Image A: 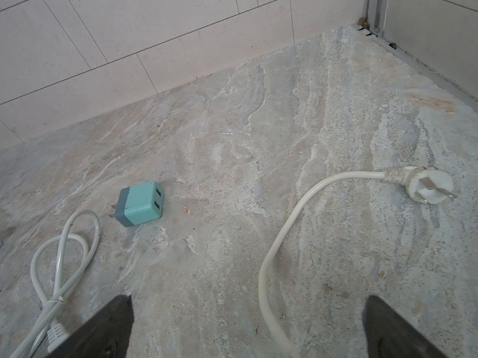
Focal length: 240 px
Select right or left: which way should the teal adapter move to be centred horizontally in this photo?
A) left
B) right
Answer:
B
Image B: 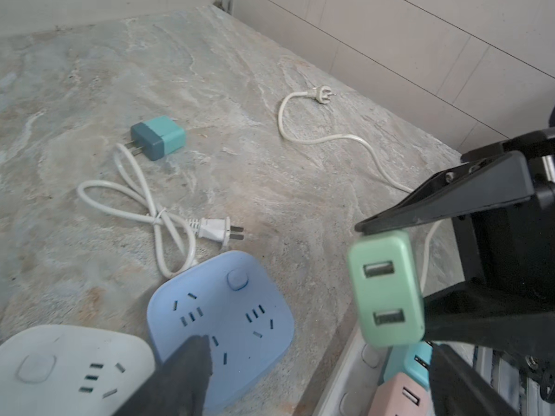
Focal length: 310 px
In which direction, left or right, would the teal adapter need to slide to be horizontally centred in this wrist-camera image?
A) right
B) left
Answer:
B
